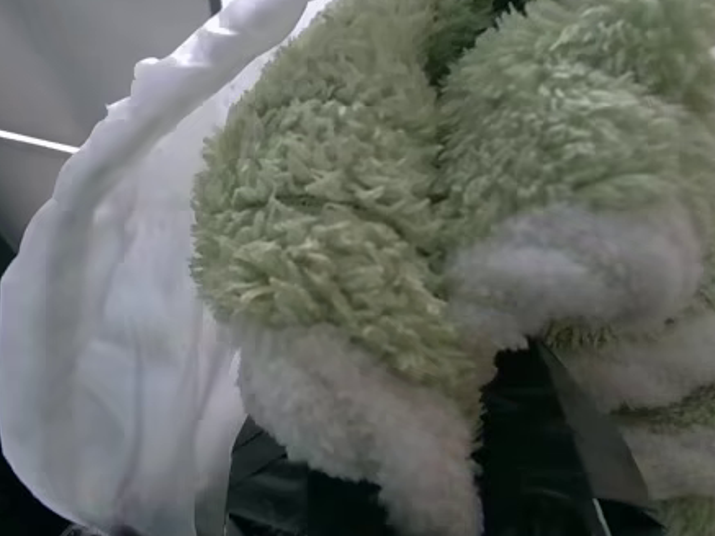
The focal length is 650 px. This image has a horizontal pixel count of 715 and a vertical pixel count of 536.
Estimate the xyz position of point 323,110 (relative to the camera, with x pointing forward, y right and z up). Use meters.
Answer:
(0.069, -0.004, 0.017)

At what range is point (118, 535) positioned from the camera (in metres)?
0.11

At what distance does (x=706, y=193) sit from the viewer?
0.07 meters

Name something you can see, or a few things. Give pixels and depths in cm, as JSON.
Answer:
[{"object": "towel", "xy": [465, 221], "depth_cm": 6.4}]

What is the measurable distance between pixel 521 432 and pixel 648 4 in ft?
0.15

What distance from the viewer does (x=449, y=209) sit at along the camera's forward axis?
0.07 meters

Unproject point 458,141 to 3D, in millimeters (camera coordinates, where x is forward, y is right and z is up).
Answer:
(68, 11, 13)

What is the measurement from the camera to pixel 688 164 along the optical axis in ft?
0.22

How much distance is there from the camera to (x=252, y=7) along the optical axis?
0.09 metres

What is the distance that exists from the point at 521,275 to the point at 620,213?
0.039ft

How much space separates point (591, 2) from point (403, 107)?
24 mm

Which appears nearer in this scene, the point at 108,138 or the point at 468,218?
the point at 468,218

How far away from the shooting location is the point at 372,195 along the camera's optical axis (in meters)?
0.06

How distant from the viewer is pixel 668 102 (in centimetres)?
6.6

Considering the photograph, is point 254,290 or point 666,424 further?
point 666,424

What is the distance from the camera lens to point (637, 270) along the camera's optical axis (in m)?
0.07

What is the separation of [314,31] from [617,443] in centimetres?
5.6
